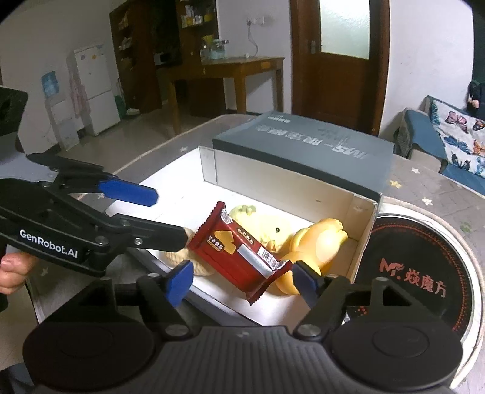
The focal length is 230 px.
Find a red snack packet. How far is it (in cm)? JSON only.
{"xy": [239, 258], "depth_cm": 19.1}
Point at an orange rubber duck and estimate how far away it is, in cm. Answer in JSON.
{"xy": [321, 242], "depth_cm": 21.0}
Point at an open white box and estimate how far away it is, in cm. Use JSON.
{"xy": [288, 188], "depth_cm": 28.8}
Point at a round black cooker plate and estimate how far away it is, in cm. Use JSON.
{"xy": [418, 267], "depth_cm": 22.5}
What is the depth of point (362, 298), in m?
0.08
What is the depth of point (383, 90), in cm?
138.8
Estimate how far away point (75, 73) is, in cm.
210.3
